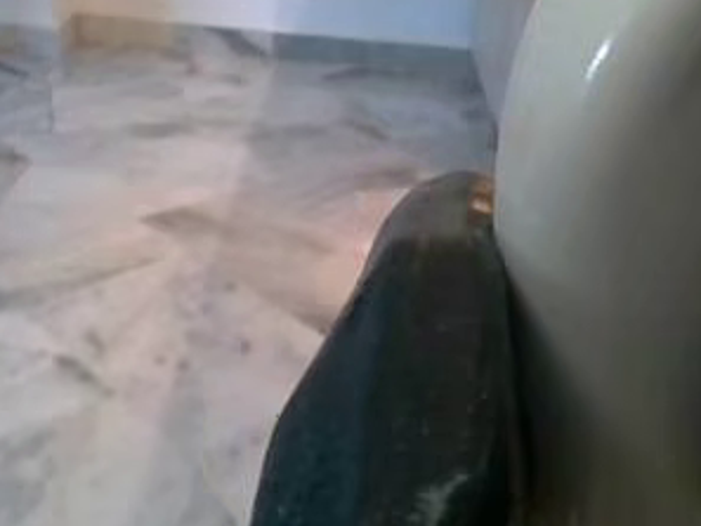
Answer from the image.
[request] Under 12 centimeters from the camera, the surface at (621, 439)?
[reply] yes
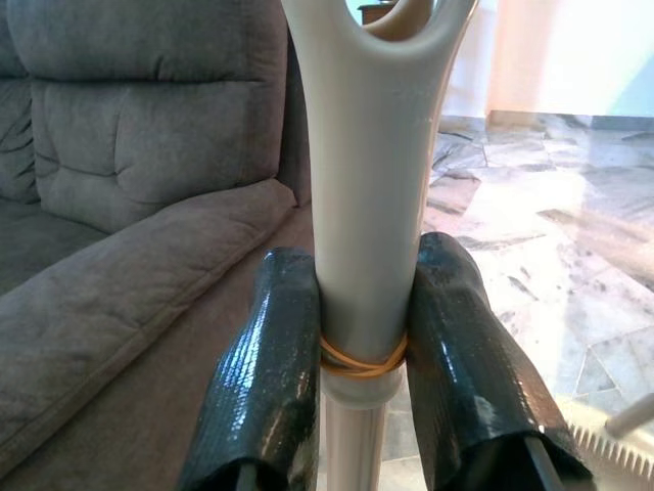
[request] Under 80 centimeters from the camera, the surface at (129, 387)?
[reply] yes
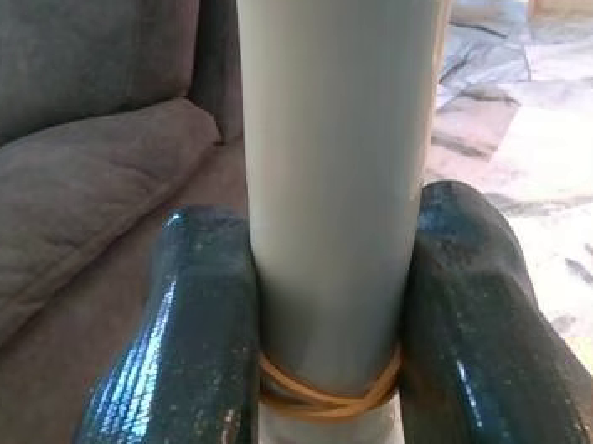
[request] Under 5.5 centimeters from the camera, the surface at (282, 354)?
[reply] no
